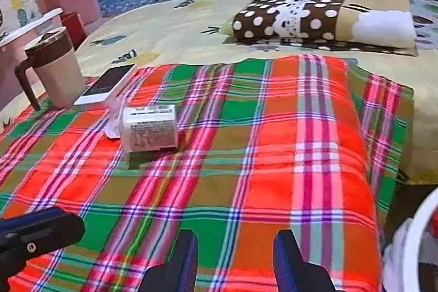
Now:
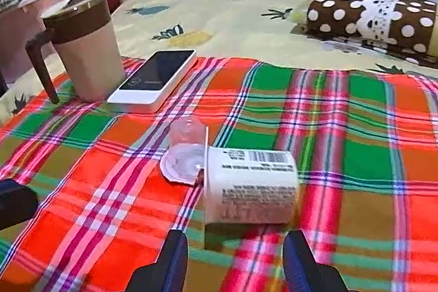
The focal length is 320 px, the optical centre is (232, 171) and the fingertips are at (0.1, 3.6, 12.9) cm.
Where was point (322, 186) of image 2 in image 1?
[204, 127]
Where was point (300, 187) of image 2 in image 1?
[190, 130]
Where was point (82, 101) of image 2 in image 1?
[57, 109]
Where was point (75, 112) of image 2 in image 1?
[52, 115]
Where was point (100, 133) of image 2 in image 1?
[69, 124]
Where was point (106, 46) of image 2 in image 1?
[71, 68]
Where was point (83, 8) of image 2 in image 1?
[52, 40]
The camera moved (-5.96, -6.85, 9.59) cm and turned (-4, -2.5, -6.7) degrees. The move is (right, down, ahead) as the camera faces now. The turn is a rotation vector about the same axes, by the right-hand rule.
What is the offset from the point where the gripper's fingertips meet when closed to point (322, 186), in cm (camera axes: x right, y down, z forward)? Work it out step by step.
Same point in image 1: (204, 127)
Lens distortion: small
Without the rotation = (204, 127) rotated by (4, 2.5, 6.7) degrees = (224, 102)
Parallax in x = 224 - 322 = -98 px
Pixels from centre = 224 - 232 = -8 px
Depth = (focal length * move right - pixels from centre * move ahead) / parallax = (320 * (-5.96) - (-8) * 9.59) / (-98) = (-1907.2 - (-76.72)) / (-98) = -1830.48 / (-98) = 18.7 cm
Right of the camera = (x - centre x) * depth / focal length = (322 - 232) * 18.7 / 320 = 5.3 cm
Down from the camera = (y - centre y) * depth / focal length = (186 - 171) * 18.7 / 320 = 0.9 cm
Offset = (right, down, depth) - fingertips = (5.3, 0.9, 18.7) - (0.1, 3.6, 12.9) = (5.2, -2.7, 5.8) cm
Would the fingertips close on that exact spot? no
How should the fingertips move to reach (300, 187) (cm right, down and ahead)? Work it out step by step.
Same point in image 1: (190, 130)
Lens distortion: small
Without the rotation = (190, 130) rotated by (4, 2.5, 6.7) degrees = (210, 103)
Parallax in x = 210 - 300 = -90 px
Pixels from centre = 210 - 232 = -22 px
Depth = (focal length * move right - pixels from centre * move ahead) / parallax = (320 * (-5.96) - (-22) * 9.59) / (-90) = (-1907.2 - (-210.98)) / (-90) = -1696.22 / (-90) = 18.8 cm
Right of the camera = (x - centre x) * depth / focal length = (300 - 232) * 18.8 / 320 = 4.0 cm
Down from the camera = (y - centre y) * depth / focal length = (187 - 171) * 18.8 / 320 = 0.9 cm
Offset = (right, down, depth) - fingertips = (4.0, 0.9, 18.8) - (0.1, 3.6, 12.9) = (3.9, -2.7, 5.9) cm
Would the fingertips close on that exact spot? no
